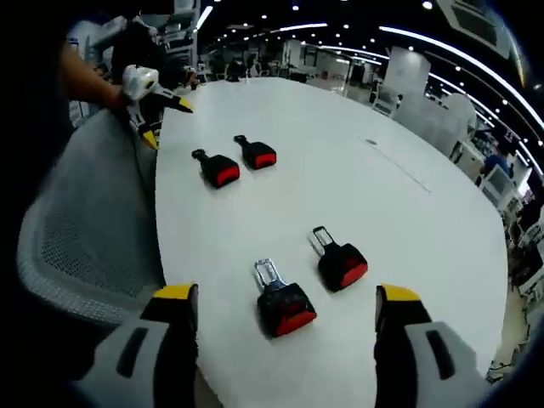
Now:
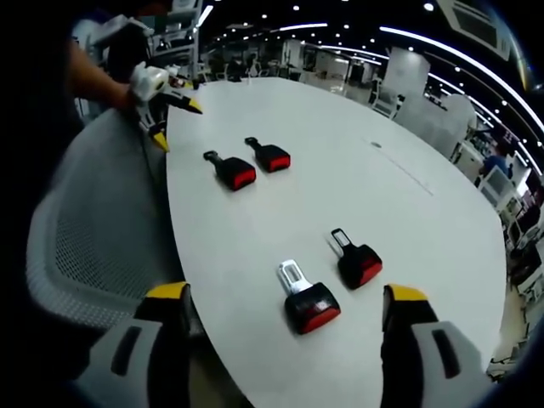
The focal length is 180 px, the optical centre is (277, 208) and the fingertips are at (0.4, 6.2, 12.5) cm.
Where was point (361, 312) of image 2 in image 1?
[342, 315]
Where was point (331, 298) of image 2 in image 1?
[305, 301]
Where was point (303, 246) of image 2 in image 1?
[283, 244]
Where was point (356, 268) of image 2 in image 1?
[338, 268]
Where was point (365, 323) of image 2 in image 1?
[346, 327]
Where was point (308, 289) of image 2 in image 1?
[281, 290]
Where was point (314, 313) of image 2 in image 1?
[287, 316]
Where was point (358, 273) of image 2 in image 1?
[340, 274]
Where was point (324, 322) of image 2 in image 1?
[298, 326]
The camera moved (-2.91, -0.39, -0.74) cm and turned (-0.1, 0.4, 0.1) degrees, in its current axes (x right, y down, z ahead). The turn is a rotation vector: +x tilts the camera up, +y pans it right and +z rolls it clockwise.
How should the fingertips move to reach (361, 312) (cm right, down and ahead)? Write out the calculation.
In image 1: (342, 315)
Lens distortion: too large to triangulate
Depth by eye ≈ 17.9 cm
Right of the camera ≈ 10.4 cm
Down from the camera ≈ 12.9 cm
Offset = (right, down, depth) − fingertips = (10.4, 12.9, 17.9) − (0.4, 6.2, 12.5) = (10.0, 6.7, 5.4) cm
Between the fingers? no
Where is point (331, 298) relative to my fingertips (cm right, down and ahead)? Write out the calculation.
In image 1: (305, 301)
Lens distortion: too large to triangulate
Depth by eye ≈ 16.8 cm
Right of the camera ≈ 5.7 cm
Down from the camera ≈ 9.6 cm
Offset = (right, down, depth) − fingertips = (5.7, 9.6, 16.8) − (0.4, 6.2, 12.5) = (5.3, 3.4, 4.3) cm
Between the fingers? no
